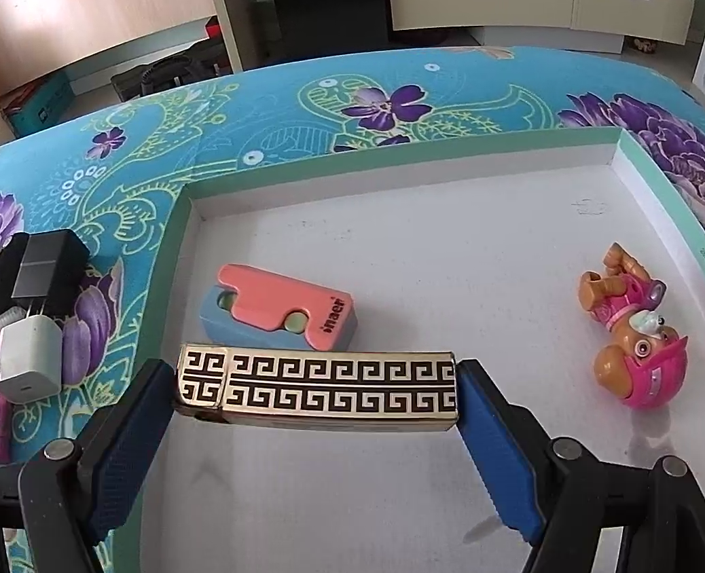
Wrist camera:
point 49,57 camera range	1055 millimetres
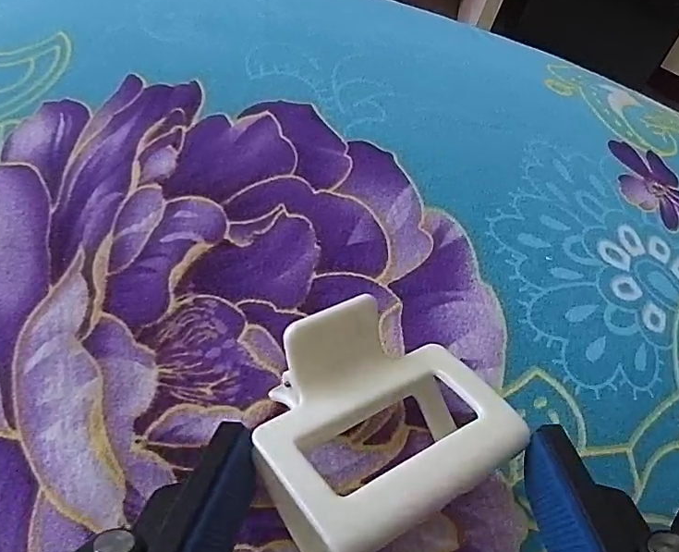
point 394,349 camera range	150 millimetres
